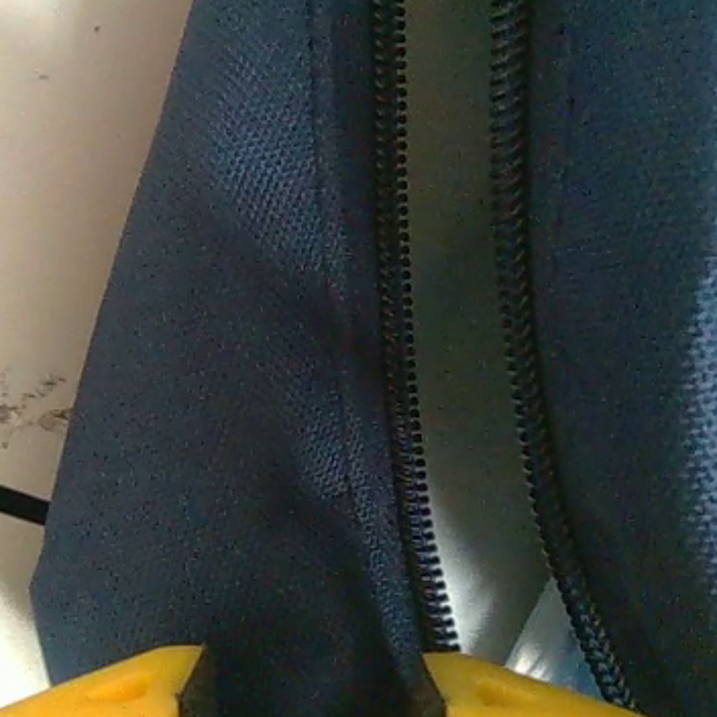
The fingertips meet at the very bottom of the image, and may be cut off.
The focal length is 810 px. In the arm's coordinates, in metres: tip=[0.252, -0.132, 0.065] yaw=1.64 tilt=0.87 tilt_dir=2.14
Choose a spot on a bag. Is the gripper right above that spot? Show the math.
Bag: pixel (443, 394)
Going straight down, the gripper lands at: (313, 691)
Error right in the image ≈ 0.088 m
Error up in the image ≈ 0.027 m
Image right, in the arm's axes = (cos(yaw), sin(yaw)) = (cos(1.64), sin(1.64)) = (-0.069, 0.998)
Image up, in the arm's axes = (-sin(yaw), cos(yaw)) = (-0.998, -0.069)
Move = error right × image right + error up × image up = 0.088 × (-0.069, 0.998) + 0.027 × (-0.998, -0.069) = (-0.033, 0.086) m
Goal = tip + move = (0.252, -0.132) + (-0.033, 0.086) = (0.219, -0.046) m
Length of the move = √((-0.033)² + 0.086²) = 0.092 m
Lined up (within 0.02 m)? 0.092 ≥ 0.02, so no
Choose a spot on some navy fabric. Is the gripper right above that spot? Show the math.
Navy fabric: pixel (227, 504)
Going straight down, the gripper lands at: (313, 691)
Error right in the image ≈ -0.002 m
Error up in the image ≈ 0.020 m
Image right, in the arm's axes = (cos(yaw), sin(yaw)) = (cos(1.64), sin(1.64)) = (-0.069, 0.998)
Image up, in the arm's axes = (-sin(yaw), cos(yaw)) = (-0.998, -0.069)
Move = error right × image right + error up × image up = -0.002 × (-0.069, 0.998) + 0.020 × (-0.998, -0.069) = (-0.020, -0.003) m
Goal = tip + move = (0.252, -0.132) + (-0.020, -0.003) = (0.232, -0.135) m
Length of the move = √((-0.020)² + (-0.003)²) = 0.02022 m
Lined up (within 0.02 m)? 0.02022 ≥ 0.02, so no
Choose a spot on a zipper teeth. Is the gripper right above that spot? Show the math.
Zipper teeth: pixel (394, 331)
Going straight down, the gripper lands at: (313, 691)
Error right in the image ≈ 0.013 m
Error up in the image ≈ 0.041 m
Image right, in the arm's axes = (cos(yaw), sin(yaw)) = (cos(1.64), sin(1.64)) = (-0.069, 0.998)
Image up, in the arm's axes = (-sin(yaw), cos(yaw)) = (-0.998, -0.069)
Move = error right × image right + error up × image up = 0.013 × (-0.069, 0.998) + 0.041 × (-0.998, -0.069) = (-0.042, 0.010) m
Goal = tip + move = (0.252, -0.132) + (-0.042, 0.010) = (0.210, -0.122) m
Length of the move = √((-0.042)² + 0.010²) = 0.043 m
Lined up (within 0.02 m)? 0.043 ≥ 0.02, so no
